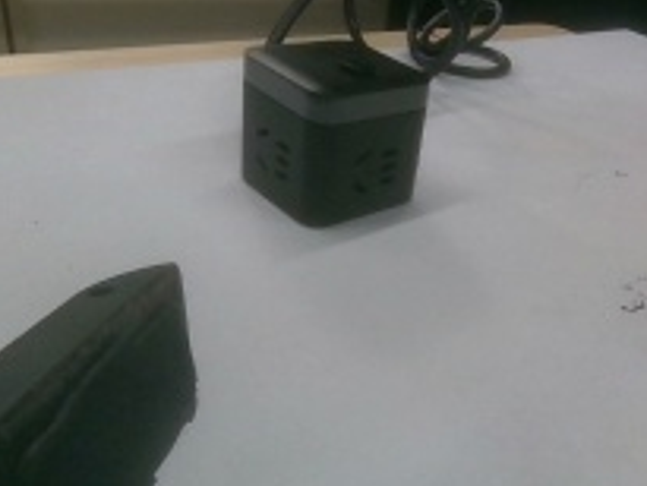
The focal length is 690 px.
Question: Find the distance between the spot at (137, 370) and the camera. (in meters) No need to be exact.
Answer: about 0.08 meters

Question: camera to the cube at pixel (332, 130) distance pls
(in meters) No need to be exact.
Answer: about 0.26 meters

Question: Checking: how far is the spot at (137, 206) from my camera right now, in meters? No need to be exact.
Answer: about 0.28 meters

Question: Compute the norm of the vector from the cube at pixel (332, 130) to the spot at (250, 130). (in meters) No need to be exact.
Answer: about 0.05 meters

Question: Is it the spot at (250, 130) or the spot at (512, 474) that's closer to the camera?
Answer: the spot at (512, 474)

